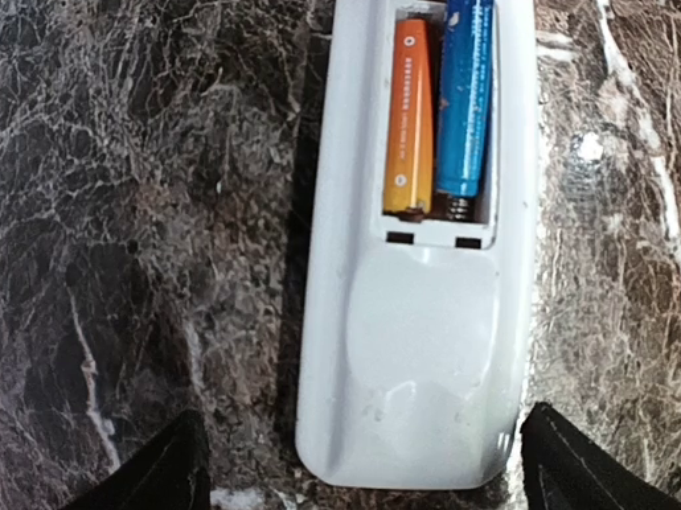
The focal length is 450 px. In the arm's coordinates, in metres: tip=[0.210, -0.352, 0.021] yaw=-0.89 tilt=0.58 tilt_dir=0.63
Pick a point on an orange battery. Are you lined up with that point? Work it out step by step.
Orange battery: at (410, 159)
Going straight down, the gripper lands at: (367, 434)
Gap right in the picture ~ 0.009 m
Gap up in the picture ~ 0.060 m
Picture right, in the arm's axes = (cos(yaw), sin(yaw)) = (cos(-0.89), sin(-0.89)) = (0.629, -0.777)
Picture up, in the arm's axes = (-sin(yaw), cos(yaw)) = (0.777, 0.629)
Move = gap right * picture right + gap up * picture up = 0.009 * (0.629, -0.777) + 0.060 * (0.777, 0.629) = (0.052, 0.031) m
Target = tip + move = (0.210, -0.352) + (0.052, 0.031) = (0.262, -0.321) m
Distance to move = sqrt(0.052**2 + 0.031**2) = 0.061 m
Lined up (within 0.02 m)? 0.061 >= 0.02, so no
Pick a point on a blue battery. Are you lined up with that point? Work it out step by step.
Blue battery: at (468, 17)
Going straight down, the gripper lands at: (367, 434)
Gap right in the picture ~ 0.021 m
Gap up in the picture ~ 0.087 m
Picture right, in the arm's axes = (cos(yaw), sin(yaw)) = (cos(-0.89), sin(-0.89)) = (0.629, -0.777)
Picture up, in the arm's axes = (-sin(yaw), cos(yaw)) = (0.777, 0.629)
Move = gap right * picture right + gap up * picture up = 0.021 * (0.629, -0.777) + 0.087 * (0.777, 0.629) = (0.081, 0.038) m
Target = tip + move = (0.210, -0.352) + (0.081, 0.038) = (0.291, -0.314) m
Distance to move = sqrt(0.081**2 + 0.038**2) = 0.089 m
Lined up (within 0.02 m)? 0.089 >= 0.02, so no
